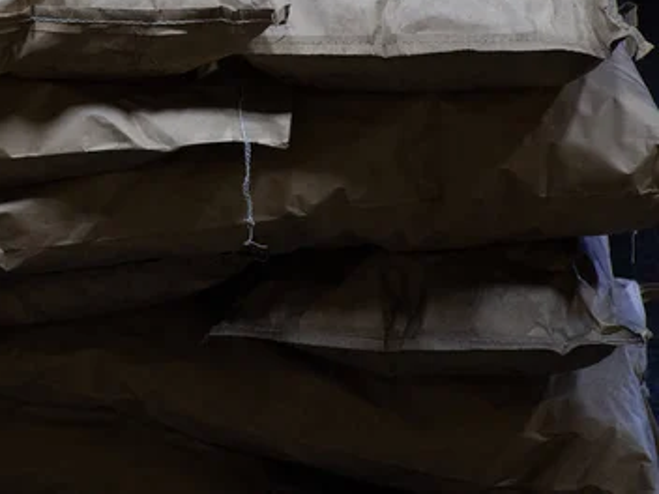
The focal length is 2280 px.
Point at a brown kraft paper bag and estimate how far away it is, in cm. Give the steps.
Position in the image: (448, 309)
Opposite edges: (212, 332), (643, 309)
Size in the image = √((643 - 212)² + (332 - 309)²) = 432 px
Physical size ≈ 45.0 cm
Depth = focal length × physical size / size in the image = 2280 × 45.0 / 432 = 237.5 cm
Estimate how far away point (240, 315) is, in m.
2.402
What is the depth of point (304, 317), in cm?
238.8
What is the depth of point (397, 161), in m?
2.351
